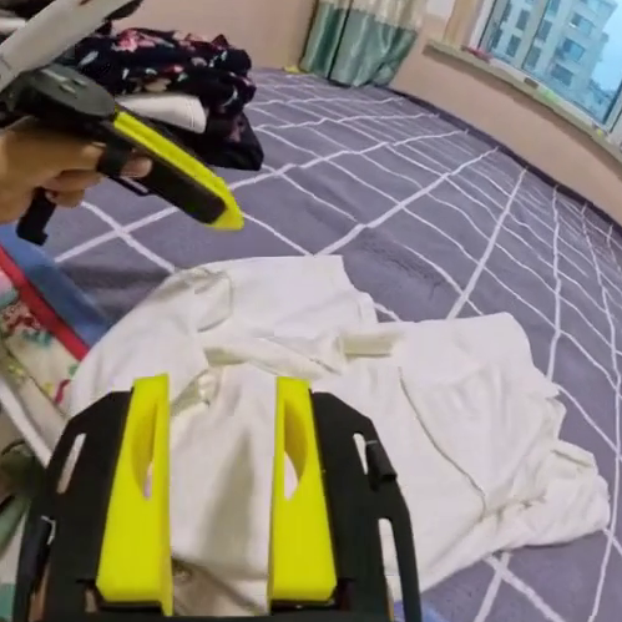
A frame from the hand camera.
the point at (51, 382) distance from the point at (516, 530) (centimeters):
72.3
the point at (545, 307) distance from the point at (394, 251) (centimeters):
54.4
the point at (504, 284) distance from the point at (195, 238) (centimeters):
82.6
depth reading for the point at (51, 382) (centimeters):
38.2
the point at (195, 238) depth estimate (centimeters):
65.7
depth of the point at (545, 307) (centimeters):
97.1
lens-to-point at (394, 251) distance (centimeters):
84.0
